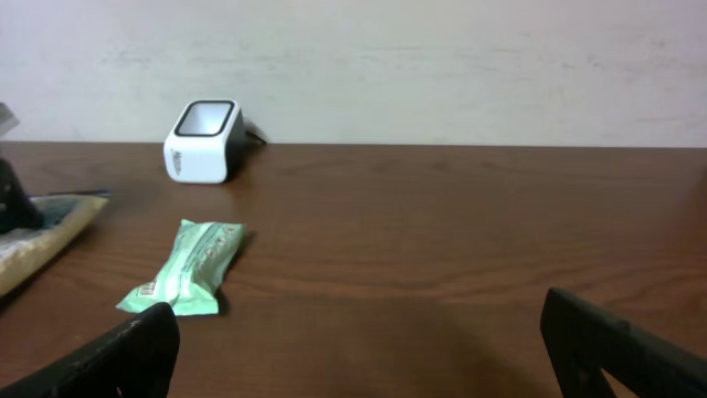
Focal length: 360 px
Is the distance from the camera to the spot at (695,221) greater than the distance to the spot at (347,20)? (Y/N) Answer: N
Is the distance from the camera to the spot at (502,320) greater than the distance to the spot at (358,25)? (Y/N) Answer: N
Is the distance from the camera to the spot at (338,245) greater than the distance to the spot at (644,90)? (Y/N) Answer: N
What's the camera depth reading for the spot at (682,309)? [centimetres] No need to be exact. Answer: About 29 cm
How far is it from the spot at (338,245) over to the spot at (358,25)? [centimetres] No need to be exact. Answer: About 32 cm
Distance from the spot at (347,20) to the spot at (695,221)? [centimetres] No need to be exact. Answer: About 49 cm
How far do you reckon the spot at (644,90) is from the spot at (682,309)? [centimetres] No need to be exact. Answer: About 38 cm
